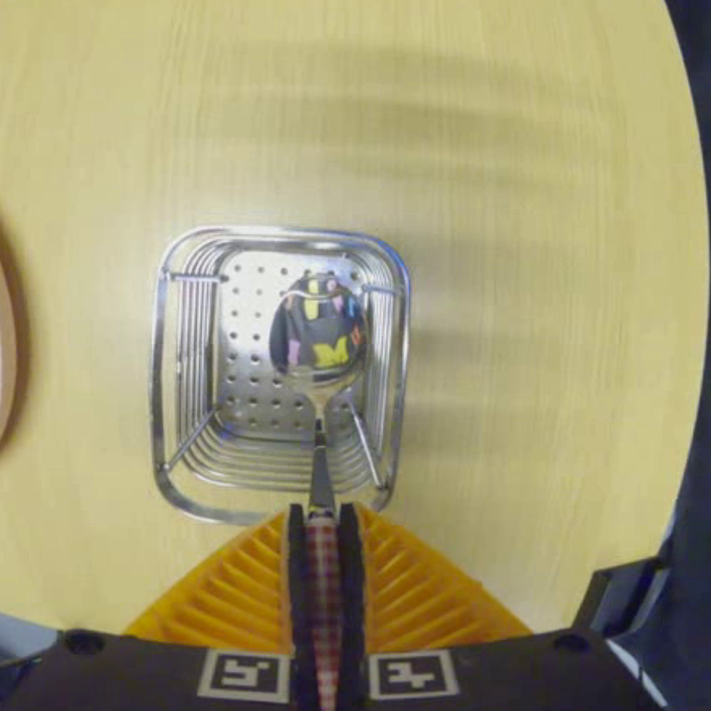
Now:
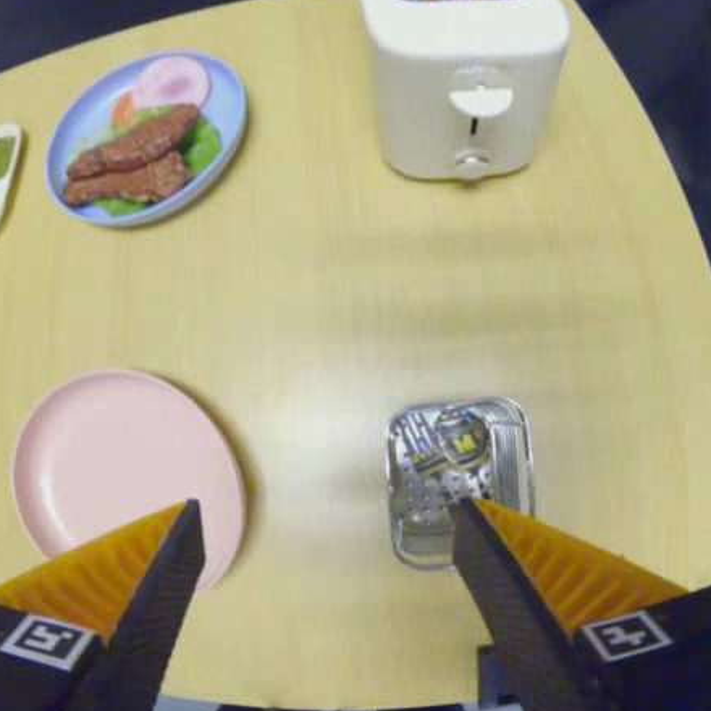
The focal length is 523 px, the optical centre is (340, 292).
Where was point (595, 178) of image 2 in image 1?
[571, 2]
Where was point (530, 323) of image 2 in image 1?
[446, 154]
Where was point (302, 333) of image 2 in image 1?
[123, 128]
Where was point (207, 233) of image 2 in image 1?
[45, 5]
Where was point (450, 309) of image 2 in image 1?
[333, 115]
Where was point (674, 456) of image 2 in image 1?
[610, 380]
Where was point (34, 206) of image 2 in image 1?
out of view
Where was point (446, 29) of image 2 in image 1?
out of view
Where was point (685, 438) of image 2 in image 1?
[629, 359]
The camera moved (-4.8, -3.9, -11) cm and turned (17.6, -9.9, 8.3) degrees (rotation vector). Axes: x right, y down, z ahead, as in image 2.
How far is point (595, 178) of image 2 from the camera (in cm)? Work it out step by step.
In image 1: (571, 2)
Lens distortion: too large to triangulate
Depth by eye ≈ 39.5 cm
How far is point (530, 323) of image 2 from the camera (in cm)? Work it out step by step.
In image 1: (446, 154)
Lens distortion: too large to triangulate
Depth by eye ≈ 36.7 cm
